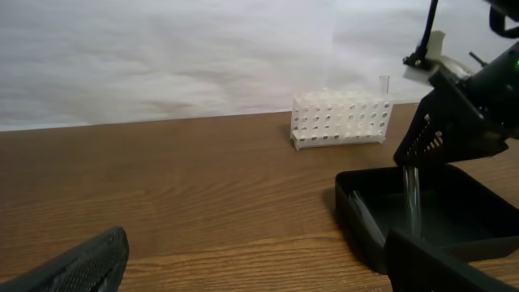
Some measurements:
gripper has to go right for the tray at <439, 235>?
Yes.

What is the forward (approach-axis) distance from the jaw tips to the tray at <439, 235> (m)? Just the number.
0.169

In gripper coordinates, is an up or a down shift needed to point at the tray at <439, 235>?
down

